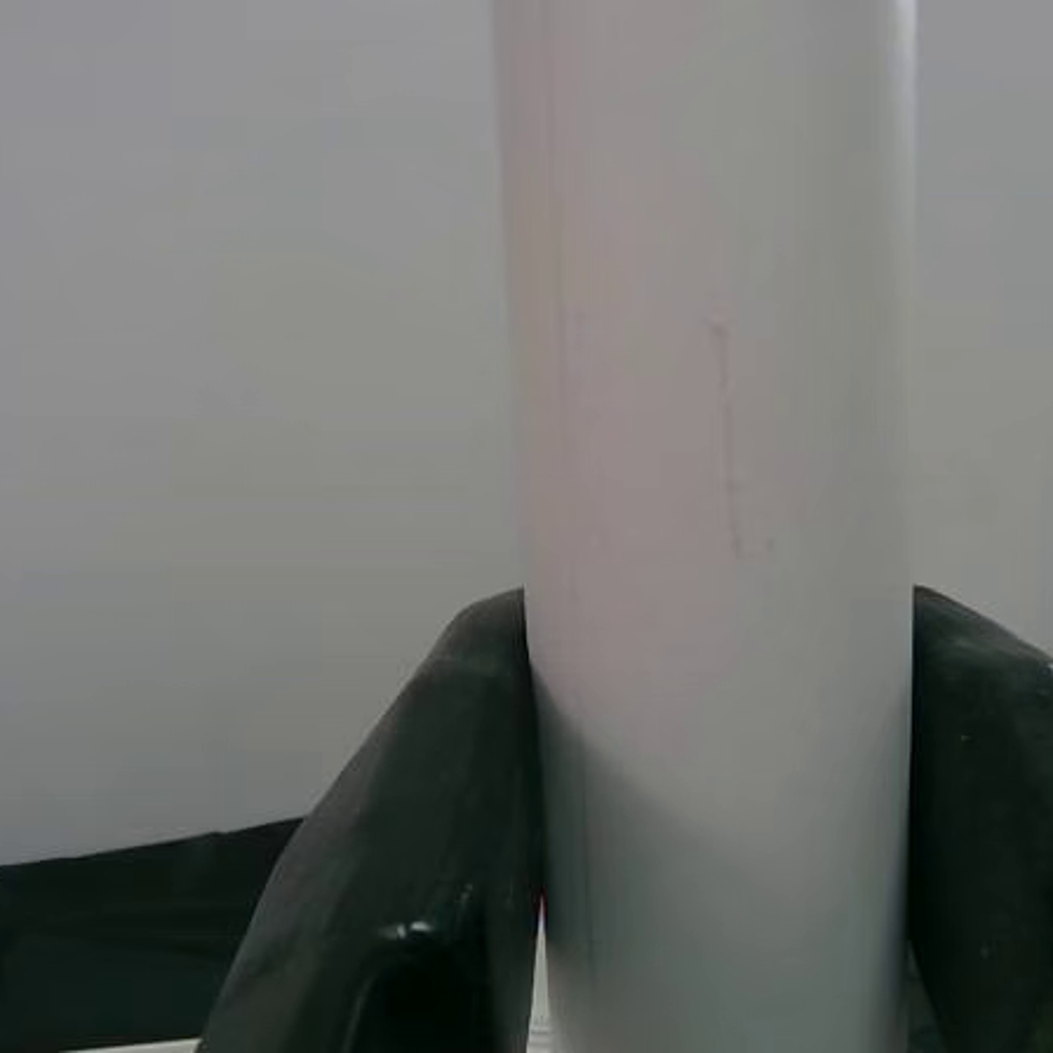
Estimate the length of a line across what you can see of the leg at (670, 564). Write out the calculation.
Real size: about 3.0 cm
Edges: (527, 564), (906, 564)
Size in pixels = 906 - 527 = 379 px
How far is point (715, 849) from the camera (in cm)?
7.0
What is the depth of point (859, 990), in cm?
7.5
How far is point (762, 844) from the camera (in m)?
0.07
